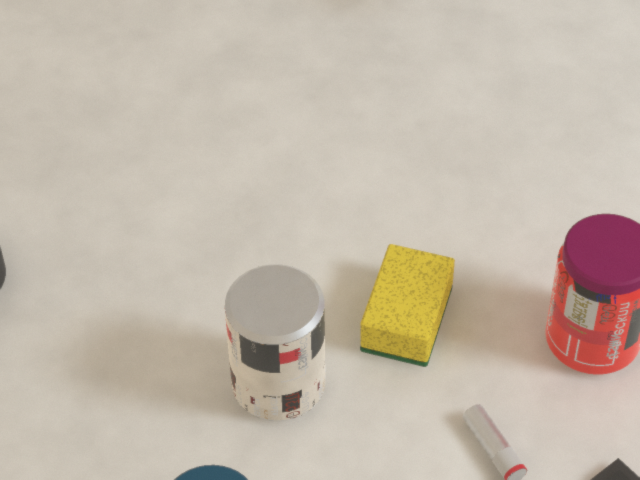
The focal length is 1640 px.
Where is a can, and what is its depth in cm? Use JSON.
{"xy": [276, 341], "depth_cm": 118.9}
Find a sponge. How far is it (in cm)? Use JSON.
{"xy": [407, 305], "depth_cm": 129.4}
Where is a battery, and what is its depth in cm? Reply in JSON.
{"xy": [494, 443], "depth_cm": 123.7}
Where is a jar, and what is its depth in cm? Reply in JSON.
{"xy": [597, 295], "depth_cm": 122.0}
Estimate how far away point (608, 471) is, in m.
1.225
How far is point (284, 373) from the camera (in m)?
1.219
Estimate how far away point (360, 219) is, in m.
1.402
